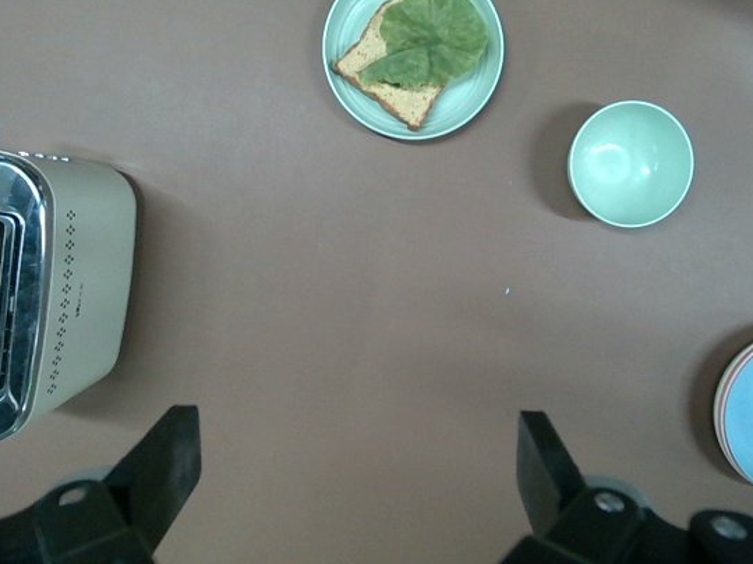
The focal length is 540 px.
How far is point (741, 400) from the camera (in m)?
0.631
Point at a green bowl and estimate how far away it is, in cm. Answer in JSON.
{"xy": [632, 149], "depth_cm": 61.0}
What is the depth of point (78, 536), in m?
0.090
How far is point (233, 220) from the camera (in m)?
0.622
